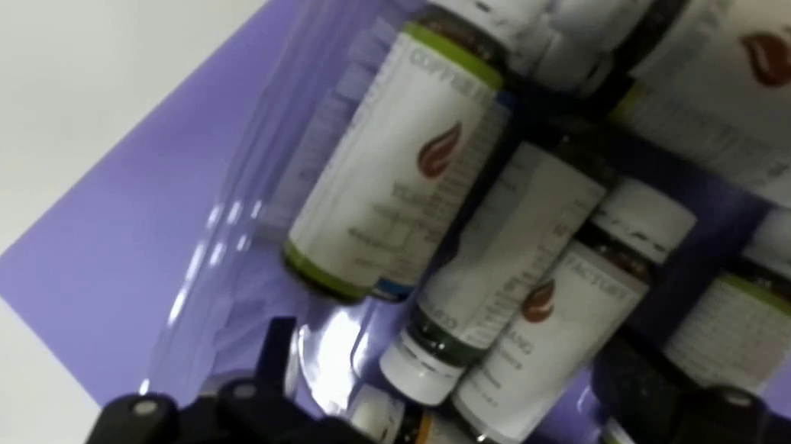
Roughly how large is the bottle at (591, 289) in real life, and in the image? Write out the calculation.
True span ≈ 7.5 cm
Endpoints: (479, 434), (664, 195)
Span in pixels = √((664 − 479)² + (434 − 195)²) = 302 px
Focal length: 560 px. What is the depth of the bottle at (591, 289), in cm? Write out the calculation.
Depth = focal length × true span ÷ span in pixels = 560 × 7.5 ÷ 302 = 13.9 cm
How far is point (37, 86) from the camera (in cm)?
17.2
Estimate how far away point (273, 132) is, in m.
0.167
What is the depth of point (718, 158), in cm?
12.4
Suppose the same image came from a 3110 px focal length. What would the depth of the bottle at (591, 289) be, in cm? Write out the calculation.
Depth = focal length × true span ÷ span in pixels = 3110 × 7.5 ÷ 302 = 77.2 cm
